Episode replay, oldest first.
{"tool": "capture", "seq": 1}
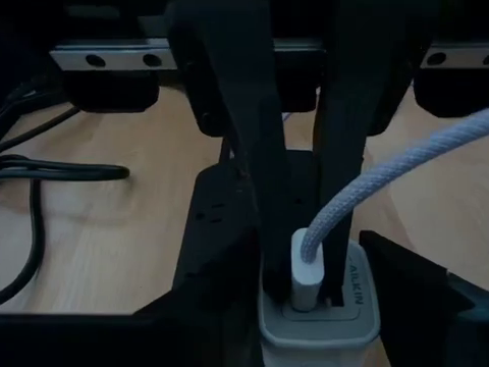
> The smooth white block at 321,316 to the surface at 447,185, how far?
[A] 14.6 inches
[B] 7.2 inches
B
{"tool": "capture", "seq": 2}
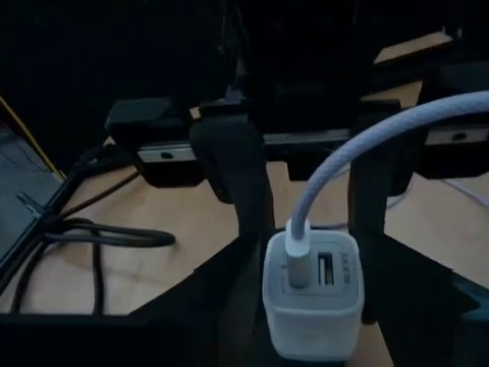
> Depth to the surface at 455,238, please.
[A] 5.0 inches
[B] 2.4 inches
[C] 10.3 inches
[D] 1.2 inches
C
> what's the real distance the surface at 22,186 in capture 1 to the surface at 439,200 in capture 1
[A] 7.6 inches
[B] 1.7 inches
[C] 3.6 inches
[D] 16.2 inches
D
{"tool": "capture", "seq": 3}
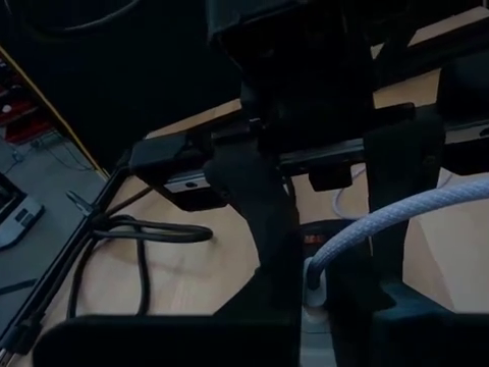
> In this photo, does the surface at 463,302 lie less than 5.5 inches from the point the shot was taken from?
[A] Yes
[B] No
B
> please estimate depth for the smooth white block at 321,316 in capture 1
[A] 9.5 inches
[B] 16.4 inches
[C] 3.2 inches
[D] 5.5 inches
C
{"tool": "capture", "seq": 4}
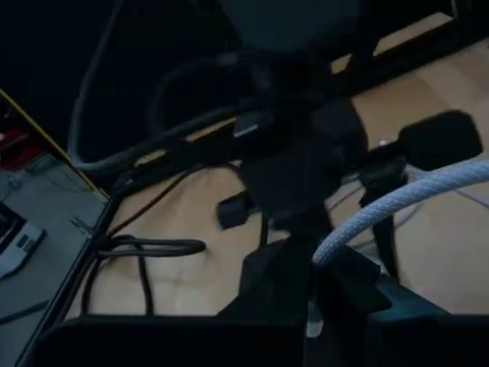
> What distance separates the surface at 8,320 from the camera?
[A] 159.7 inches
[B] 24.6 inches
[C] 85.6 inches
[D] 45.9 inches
C
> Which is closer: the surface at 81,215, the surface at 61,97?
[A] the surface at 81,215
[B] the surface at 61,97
B
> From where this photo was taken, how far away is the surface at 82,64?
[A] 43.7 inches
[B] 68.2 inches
A
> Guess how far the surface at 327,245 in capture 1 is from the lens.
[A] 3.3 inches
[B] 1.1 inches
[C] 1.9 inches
A
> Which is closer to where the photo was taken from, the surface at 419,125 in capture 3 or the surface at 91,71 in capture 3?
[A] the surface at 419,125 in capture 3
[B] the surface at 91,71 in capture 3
A
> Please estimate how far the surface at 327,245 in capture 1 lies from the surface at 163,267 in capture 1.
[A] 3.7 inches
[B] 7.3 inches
B
